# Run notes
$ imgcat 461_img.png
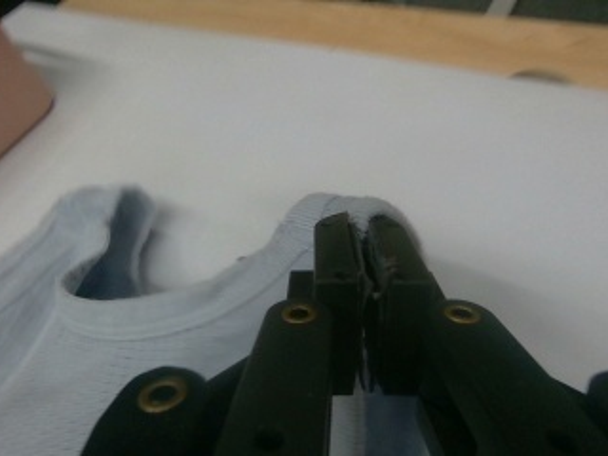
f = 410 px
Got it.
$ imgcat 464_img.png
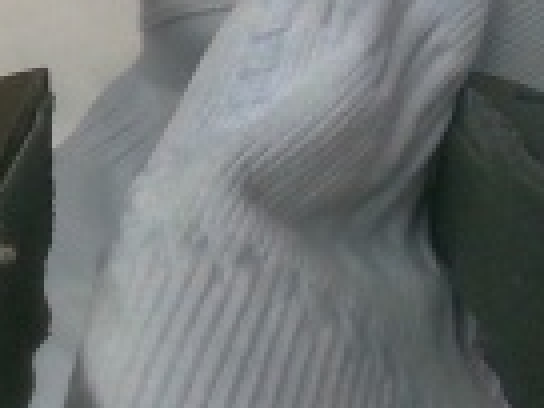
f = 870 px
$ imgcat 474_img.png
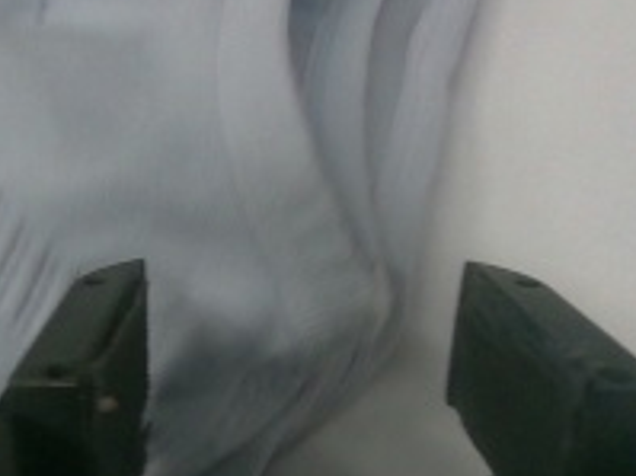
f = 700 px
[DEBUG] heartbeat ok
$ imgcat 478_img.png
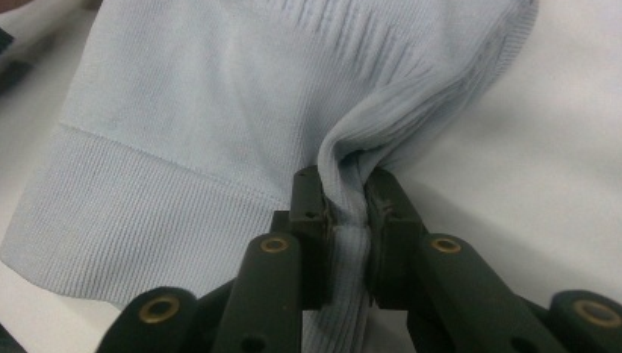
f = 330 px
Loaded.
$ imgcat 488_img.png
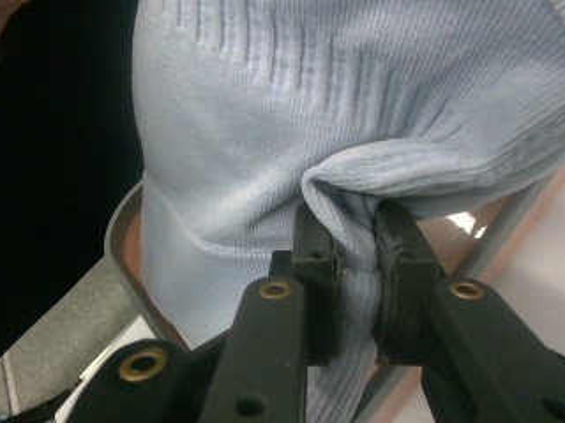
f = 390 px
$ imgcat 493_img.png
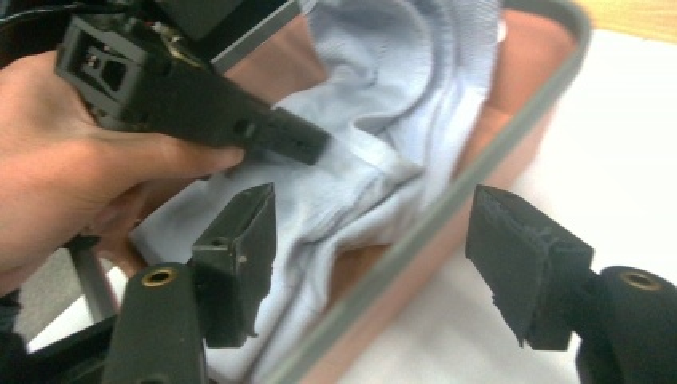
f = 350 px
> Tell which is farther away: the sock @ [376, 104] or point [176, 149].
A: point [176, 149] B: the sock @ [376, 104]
B: the sock @ [376, 104]
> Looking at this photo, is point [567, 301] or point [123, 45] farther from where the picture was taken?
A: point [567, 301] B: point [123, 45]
B: point [123, 45]
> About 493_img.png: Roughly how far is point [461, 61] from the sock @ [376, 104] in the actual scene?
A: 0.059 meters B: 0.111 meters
A: 0.059 meters
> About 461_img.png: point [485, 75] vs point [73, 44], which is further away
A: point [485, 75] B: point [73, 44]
B: point [73, 44]
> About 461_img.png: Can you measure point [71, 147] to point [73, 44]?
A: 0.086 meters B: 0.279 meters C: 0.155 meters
C: 0.155 meters
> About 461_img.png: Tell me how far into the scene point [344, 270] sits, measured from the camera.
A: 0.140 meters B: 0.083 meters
B: 0.083 meters
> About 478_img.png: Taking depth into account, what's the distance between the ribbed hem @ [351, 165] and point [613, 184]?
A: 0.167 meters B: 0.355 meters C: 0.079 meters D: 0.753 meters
C: 0.079 meters
